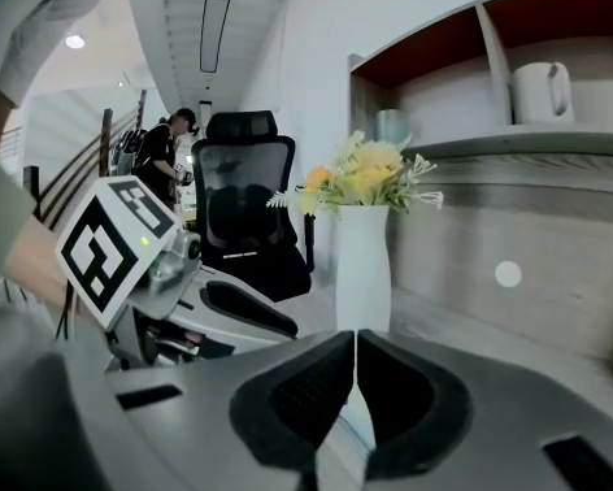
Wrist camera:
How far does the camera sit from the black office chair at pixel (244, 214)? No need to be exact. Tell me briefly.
The z-distance from the camera to the black office chair at pixel (244, 214) is 95 cm.

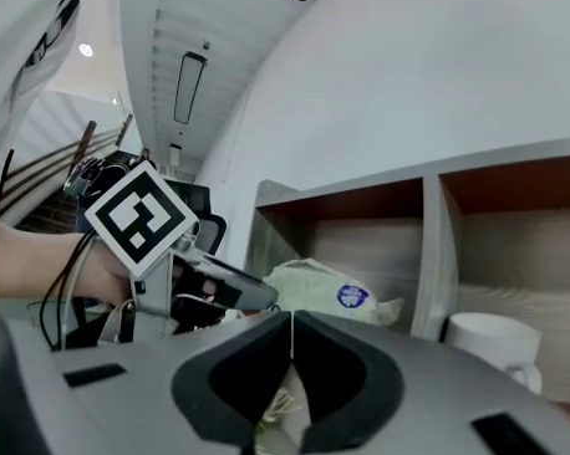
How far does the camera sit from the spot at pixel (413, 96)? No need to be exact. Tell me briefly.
The z-distance from the camera to the spot at pixel (413, 96) is 24 cm.

